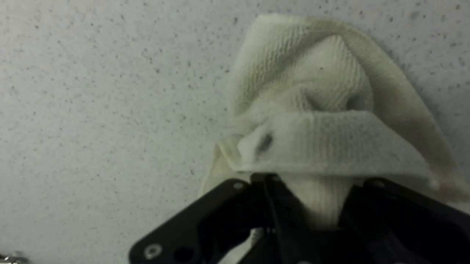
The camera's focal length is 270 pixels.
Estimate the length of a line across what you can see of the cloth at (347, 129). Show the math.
Real span ≈ 13.3 cm
Edges: (230, 100), (451, 155)
Apparent span = sqrt((451 - 230)^2 + (155 - 100)^2) = 228 px
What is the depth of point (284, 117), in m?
0.130
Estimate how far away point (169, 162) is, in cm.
19.6
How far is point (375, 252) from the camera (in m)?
0.082
